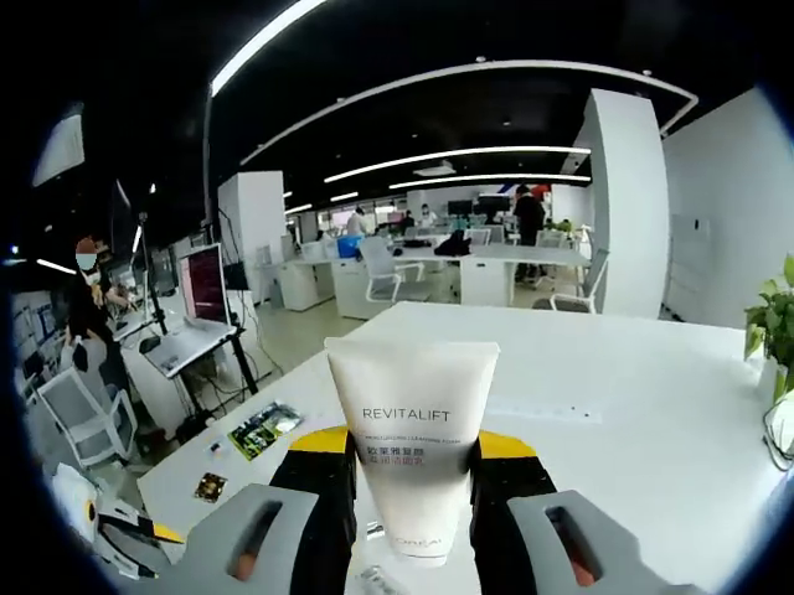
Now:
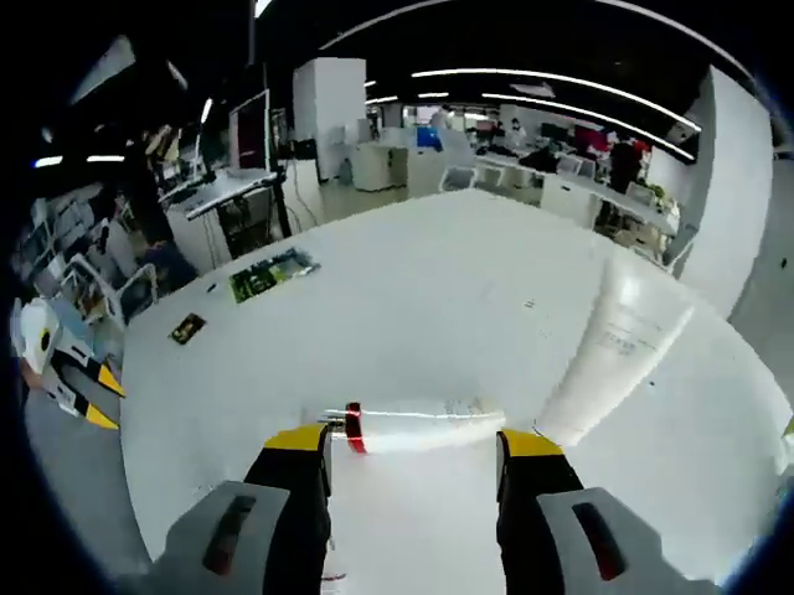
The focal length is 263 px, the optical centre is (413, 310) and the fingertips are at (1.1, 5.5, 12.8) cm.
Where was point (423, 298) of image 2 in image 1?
[397, 425]
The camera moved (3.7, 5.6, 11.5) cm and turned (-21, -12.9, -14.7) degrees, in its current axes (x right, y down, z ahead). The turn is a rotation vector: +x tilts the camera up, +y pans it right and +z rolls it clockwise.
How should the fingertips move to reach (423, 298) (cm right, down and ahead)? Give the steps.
Match in image 1: (397, 425)
Lens distortion: too large to triangulate
Depth ≈ 36.7 cm
Right of the camera = (x - centre x) × depth / focal length = (423 - 413) × 36.7 / 263 = 1.4 cm
Down from the camera = (y - centre y) × depth / focal length = (298 - 310) × 36.7 / 263 = -1.7 cm
Offset = (right, down, depth) - fingertips = (1.4, -1.7, 36.7) - (1.1, 5.5, 12.8) = (0.3, -7.2, 23.9) cm
Would closing now pinch that exact spot? no
